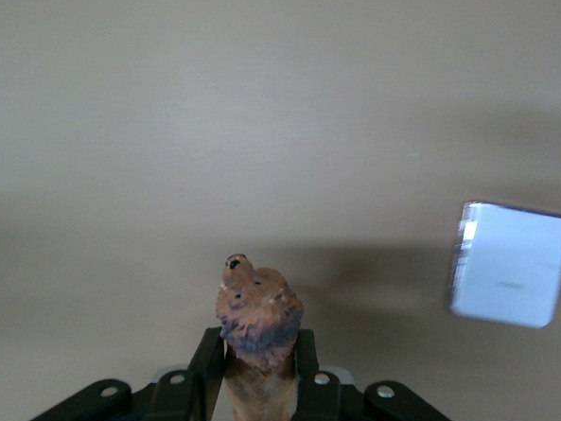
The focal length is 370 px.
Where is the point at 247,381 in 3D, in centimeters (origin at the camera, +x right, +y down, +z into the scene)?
(-1.4, 7.0, 14.9)

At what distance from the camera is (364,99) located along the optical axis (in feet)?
0.909

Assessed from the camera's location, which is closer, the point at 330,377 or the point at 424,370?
the point at 330,377

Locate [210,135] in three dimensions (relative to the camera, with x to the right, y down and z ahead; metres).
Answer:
(-0.054, -0.058, 0.285)

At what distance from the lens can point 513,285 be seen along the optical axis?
10.70 inches

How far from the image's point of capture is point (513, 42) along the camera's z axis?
268 mm

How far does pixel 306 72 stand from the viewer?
27.8 centimetres

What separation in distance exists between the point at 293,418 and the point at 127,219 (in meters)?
0.243

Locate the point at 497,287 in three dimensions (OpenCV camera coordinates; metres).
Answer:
(0.163, 0.058, 0.273)

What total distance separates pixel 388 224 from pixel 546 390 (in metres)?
0.180

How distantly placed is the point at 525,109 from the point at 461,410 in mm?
238

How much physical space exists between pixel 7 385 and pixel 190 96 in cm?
28.9

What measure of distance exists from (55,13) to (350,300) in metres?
0.322

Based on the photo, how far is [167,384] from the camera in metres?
0.114

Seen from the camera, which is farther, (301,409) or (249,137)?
(249,137)

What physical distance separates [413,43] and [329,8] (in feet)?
0.223

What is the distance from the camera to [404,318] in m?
0.285

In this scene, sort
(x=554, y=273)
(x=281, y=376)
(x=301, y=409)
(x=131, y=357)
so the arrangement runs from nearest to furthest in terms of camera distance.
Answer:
(x=301, y=409), (x=281, y=376), (x=554, y=273), (x=131, y=357)

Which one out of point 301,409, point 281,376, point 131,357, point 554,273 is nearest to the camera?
point 301,409

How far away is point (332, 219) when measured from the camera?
0.284 meters

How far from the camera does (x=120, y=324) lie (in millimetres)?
300

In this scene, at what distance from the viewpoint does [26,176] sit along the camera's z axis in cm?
29.6

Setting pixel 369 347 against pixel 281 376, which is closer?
pixel 281 376
